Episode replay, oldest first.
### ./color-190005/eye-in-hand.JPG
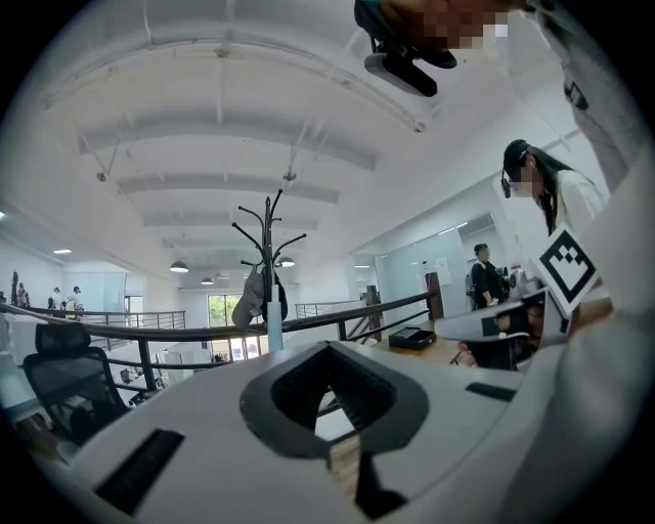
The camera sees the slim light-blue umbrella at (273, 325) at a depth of 0.6m.
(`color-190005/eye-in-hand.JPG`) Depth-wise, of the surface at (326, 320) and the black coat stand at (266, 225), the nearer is the black coat stand at (266, 225).
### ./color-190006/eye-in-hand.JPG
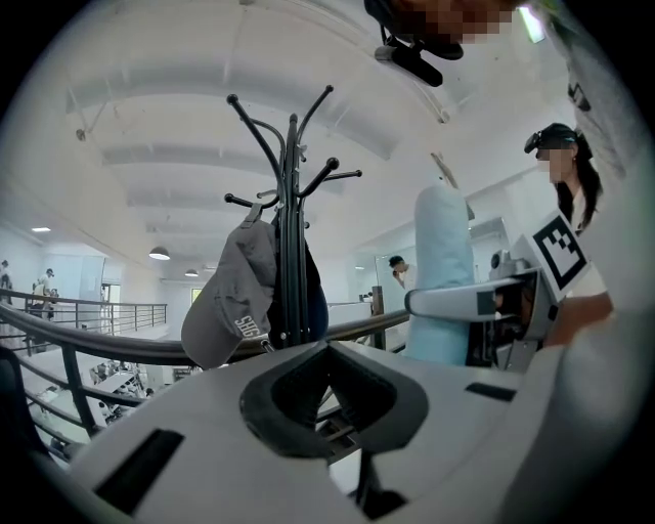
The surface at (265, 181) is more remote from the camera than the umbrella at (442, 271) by 3.0m.
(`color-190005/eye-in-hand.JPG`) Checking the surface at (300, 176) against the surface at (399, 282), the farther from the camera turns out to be the surface at (399, 282).
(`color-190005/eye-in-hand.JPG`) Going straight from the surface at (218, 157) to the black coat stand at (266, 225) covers 2.9m.
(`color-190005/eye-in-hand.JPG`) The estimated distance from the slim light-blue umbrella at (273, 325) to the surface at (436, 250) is 4.5m.
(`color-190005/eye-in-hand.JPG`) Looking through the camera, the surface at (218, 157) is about 2.3m away.
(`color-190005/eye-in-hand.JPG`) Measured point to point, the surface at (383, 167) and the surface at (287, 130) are 1.9m apart.
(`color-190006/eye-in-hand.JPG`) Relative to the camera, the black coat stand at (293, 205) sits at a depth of 0.3m.
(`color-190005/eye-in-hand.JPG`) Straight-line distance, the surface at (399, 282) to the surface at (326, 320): 4.2m.
